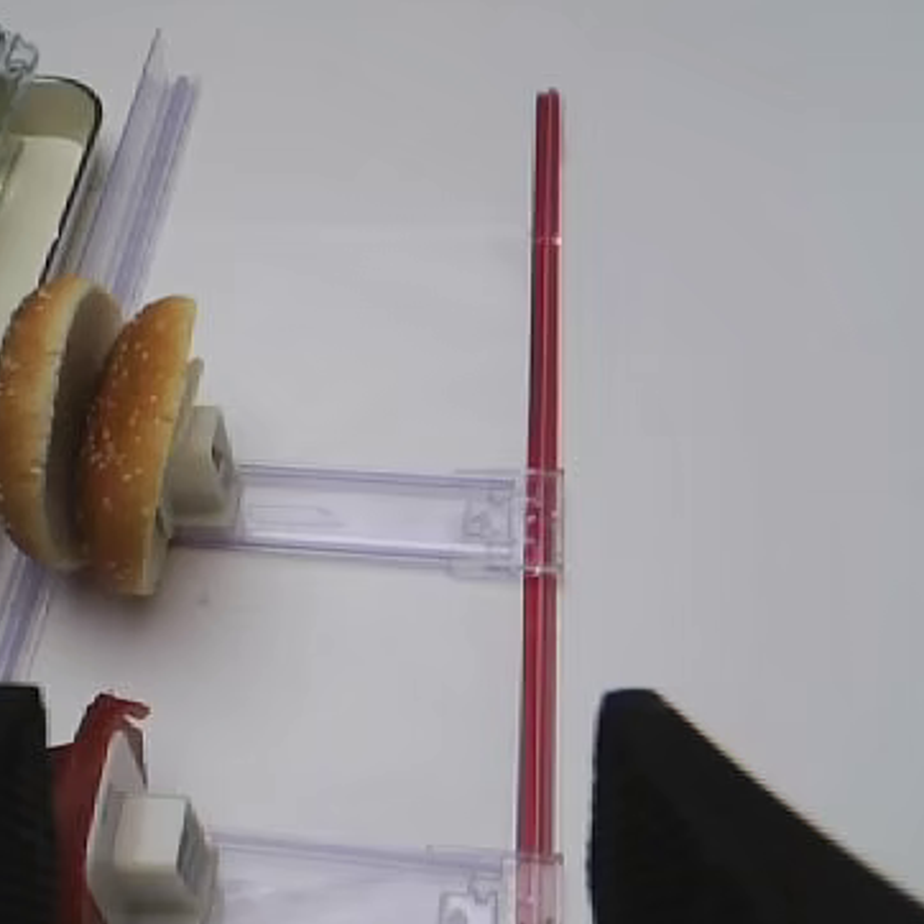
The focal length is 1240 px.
<question>How far do I need to slide sideways to line up with the sesame bun at pixel <65, 325> (meters)?</question>
<answer>Left by 0.071 m</answer>
<question>How far past the fingertips, in the pointing direction, is the sesame bun at pixel <65, 325> (meters)?</question>
<answer>0.238 m</answer>
